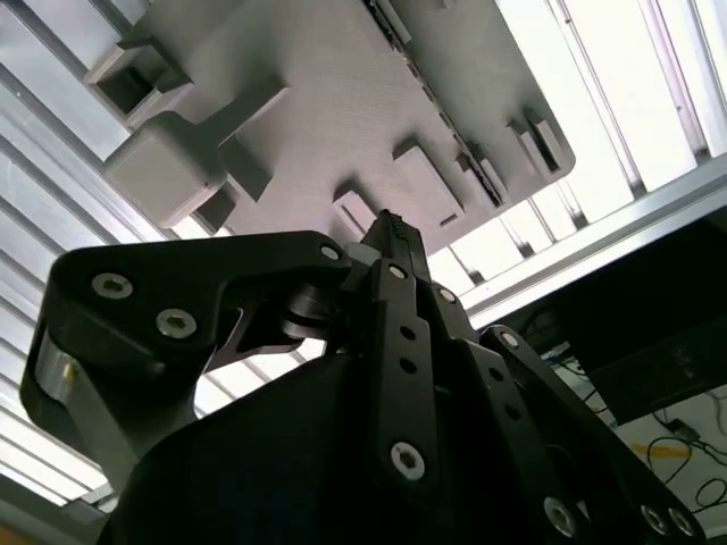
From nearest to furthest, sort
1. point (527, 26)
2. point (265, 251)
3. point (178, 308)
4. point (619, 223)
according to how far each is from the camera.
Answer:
point (178, 308) < point (265, 251) < point (527, 26) < point (619, 223)

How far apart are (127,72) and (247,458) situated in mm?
251

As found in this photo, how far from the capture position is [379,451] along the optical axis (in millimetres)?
63

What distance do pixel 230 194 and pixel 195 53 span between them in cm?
8.4

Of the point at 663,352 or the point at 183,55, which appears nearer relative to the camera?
the point at 183,55

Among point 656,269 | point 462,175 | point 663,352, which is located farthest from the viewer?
point 656,269

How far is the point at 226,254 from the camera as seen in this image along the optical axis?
95 millimetres

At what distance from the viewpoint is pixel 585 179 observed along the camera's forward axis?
0.286 m

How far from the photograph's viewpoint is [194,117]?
10.59 inches

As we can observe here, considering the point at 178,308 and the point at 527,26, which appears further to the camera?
the point at 527,26

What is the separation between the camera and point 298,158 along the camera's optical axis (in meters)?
0.278

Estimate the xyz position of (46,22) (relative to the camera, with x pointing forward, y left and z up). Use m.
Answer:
(0.250, 0.177, 0.139)

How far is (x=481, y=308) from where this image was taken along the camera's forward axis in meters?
0.344

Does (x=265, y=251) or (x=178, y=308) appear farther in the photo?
(x=265, y=251)

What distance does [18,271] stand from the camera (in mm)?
340

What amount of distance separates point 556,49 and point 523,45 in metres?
0.019

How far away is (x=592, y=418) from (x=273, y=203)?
23.7 centimetres

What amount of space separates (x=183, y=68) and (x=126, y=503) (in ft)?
0.844

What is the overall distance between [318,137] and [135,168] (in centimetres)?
14.6

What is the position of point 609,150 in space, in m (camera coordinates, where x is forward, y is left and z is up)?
(0.275, -0.153, 0.074)

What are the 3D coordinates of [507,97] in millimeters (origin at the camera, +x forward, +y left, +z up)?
(255, -83, 99)

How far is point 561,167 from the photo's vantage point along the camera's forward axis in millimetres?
253

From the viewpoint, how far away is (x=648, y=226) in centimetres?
30.1
